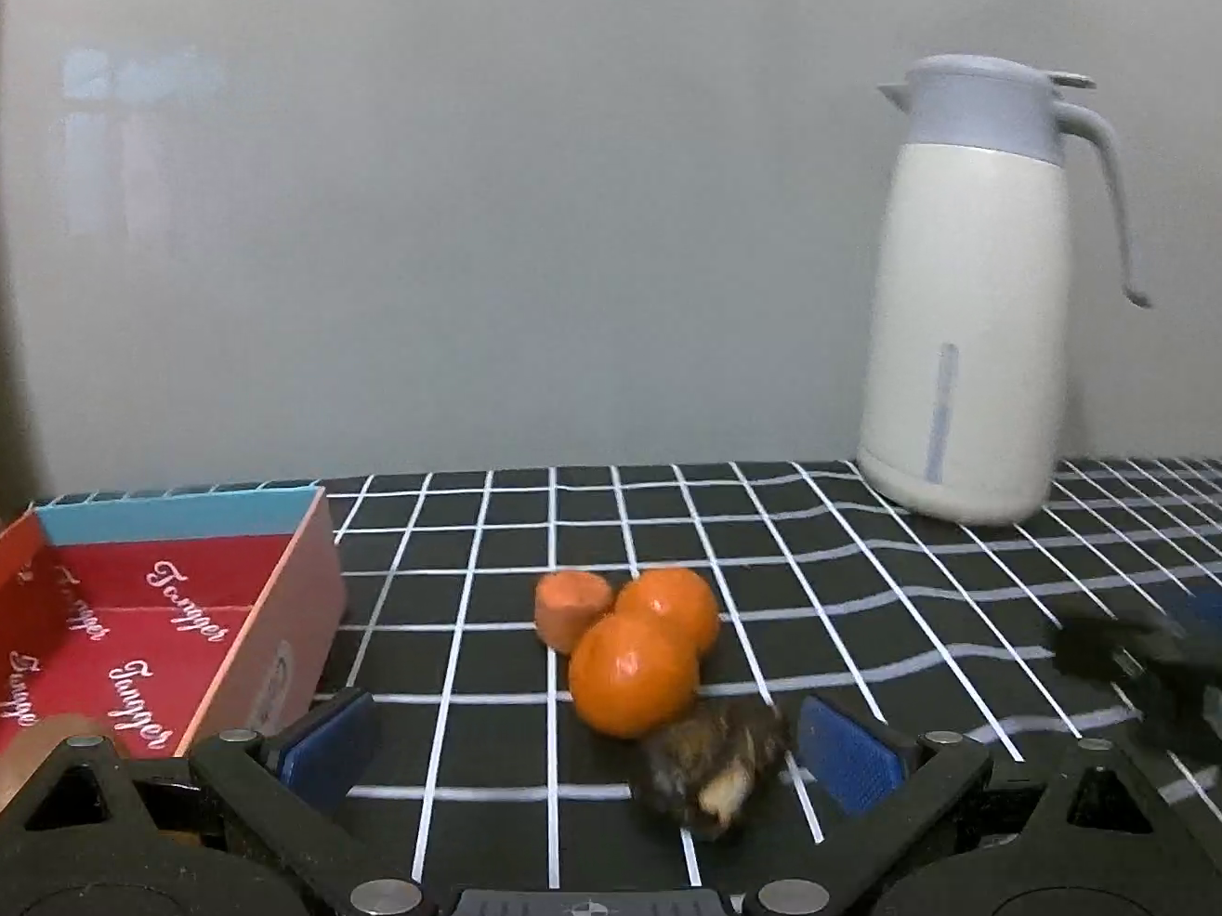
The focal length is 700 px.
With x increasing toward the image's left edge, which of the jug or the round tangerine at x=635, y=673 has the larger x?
the round tangerine
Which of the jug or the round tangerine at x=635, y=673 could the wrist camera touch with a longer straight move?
the jug
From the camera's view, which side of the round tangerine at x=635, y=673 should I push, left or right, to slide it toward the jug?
left
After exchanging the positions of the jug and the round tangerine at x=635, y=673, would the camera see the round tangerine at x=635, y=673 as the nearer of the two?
no
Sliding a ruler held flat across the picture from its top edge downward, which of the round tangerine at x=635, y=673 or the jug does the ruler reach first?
the jug
